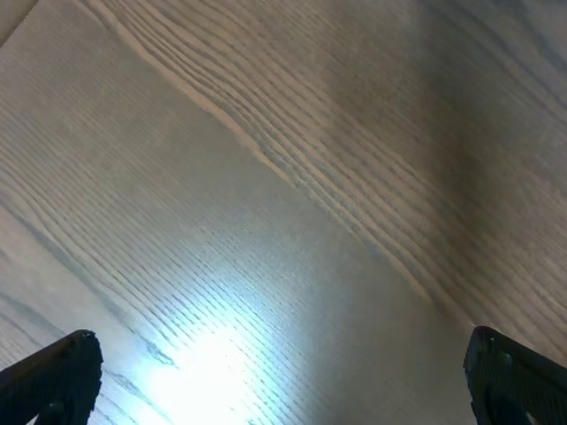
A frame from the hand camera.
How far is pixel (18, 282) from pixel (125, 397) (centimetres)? 14.8 cm
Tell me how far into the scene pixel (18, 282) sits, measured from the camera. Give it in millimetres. 353 mm
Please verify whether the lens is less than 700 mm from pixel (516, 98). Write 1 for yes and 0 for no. 1
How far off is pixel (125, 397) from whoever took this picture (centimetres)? 34.8 cm
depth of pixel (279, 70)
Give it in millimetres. 345 mm
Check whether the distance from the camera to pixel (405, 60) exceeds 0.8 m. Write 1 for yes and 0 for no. 0
